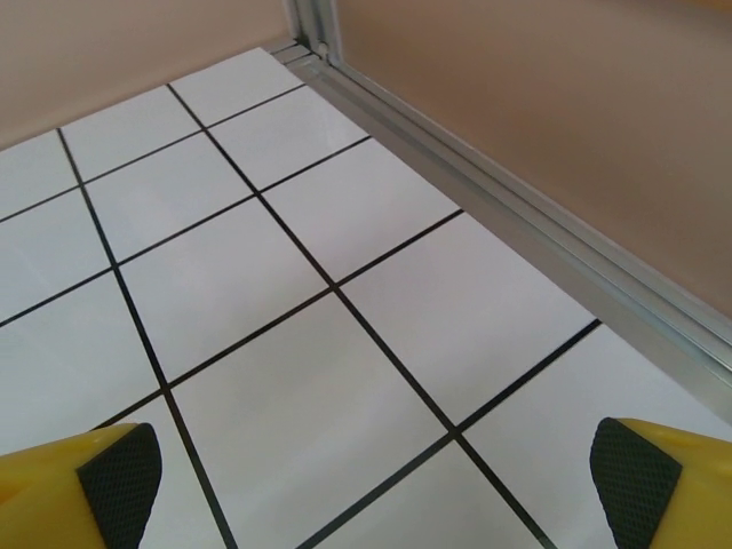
### you're the gripper. is the metal rail seen at column 515, row 217 less than 0.4 m from your fingertips? Yes or no?
Yes

